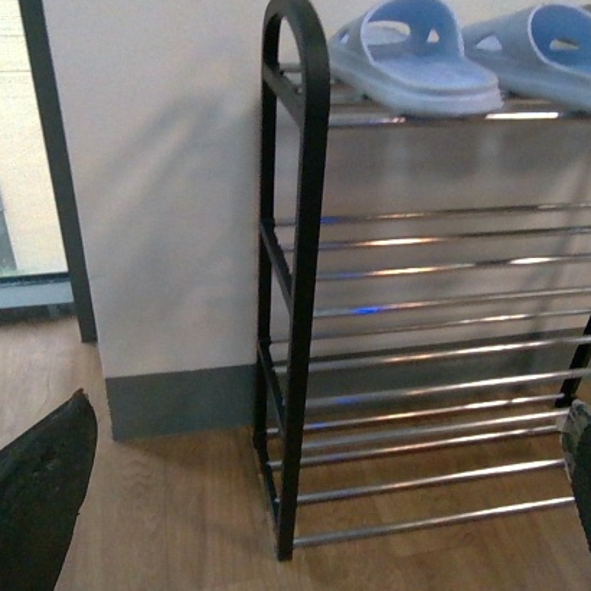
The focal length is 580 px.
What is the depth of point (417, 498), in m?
0.704
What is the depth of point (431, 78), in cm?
41.3
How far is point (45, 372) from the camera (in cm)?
92.7
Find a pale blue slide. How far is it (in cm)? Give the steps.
Position in the image: (412, 55)
Endpoints: (370, 10), (442, 116)
Span in the image = √((442 − 370)² + (116 − 10)²) = 128 px
Physical span ≈ 9.3 cm
Depth = focal length × physical span ÷ span in the image = 580 × 9.3 ÷ 128 = 42.1 cm
